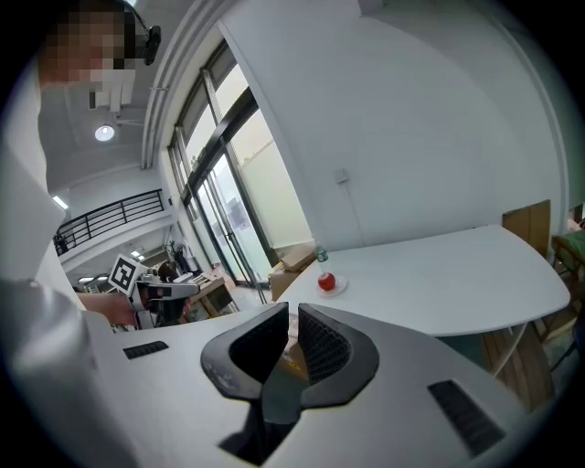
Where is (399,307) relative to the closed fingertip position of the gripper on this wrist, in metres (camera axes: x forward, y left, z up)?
(0.214, -0.321, -0.162)

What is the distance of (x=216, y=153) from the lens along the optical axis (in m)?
1.77

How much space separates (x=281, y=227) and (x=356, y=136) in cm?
117.5

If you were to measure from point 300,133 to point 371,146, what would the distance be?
49.4 centimetres

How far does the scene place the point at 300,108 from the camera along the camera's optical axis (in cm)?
77.8

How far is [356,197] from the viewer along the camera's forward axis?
2.714ft

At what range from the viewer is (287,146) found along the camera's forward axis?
938mm

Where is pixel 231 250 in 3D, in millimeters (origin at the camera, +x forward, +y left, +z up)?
(2400, 1129, -292)

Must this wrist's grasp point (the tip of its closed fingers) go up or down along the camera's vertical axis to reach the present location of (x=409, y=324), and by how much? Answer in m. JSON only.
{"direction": "down", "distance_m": 0.178}

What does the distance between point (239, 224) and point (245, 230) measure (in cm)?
16.3

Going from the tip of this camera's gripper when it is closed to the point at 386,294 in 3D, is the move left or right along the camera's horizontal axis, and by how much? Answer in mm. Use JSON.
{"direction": "right", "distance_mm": 321}

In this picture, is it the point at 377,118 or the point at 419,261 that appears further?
the point at 377,118

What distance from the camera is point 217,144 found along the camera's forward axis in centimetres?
164.2

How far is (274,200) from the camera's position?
1.54 meters

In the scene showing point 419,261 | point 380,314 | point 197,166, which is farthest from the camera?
point 197,166

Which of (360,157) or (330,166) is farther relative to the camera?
(330,166)

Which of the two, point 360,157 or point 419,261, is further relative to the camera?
point 360,157

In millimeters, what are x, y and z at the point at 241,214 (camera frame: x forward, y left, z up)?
(1939, 754, 301)

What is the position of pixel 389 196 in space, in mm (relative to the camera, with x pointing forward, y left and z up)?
(712, -575, 232)

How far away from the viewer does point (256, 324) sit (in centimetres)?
7.3

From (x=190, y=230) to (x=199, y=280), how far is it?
3.01 metres

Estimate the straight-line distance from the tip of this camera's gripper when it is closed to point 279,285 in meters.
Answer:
1.01

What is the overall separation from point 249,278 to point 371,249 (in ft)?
7.54

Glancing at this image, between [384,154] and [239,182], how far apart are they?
161.8 centimetres

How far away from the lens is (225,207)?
2.14 meters

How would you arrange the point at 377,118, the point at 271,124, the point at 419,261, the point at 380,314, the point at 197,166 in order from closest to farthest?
the point at 380,314 → the point at 419,261 → the point at 377,118 → the point at 271,124 → the point at 197,166

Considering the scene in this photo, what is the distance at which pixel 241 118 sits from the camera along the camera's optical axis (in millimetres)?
1327
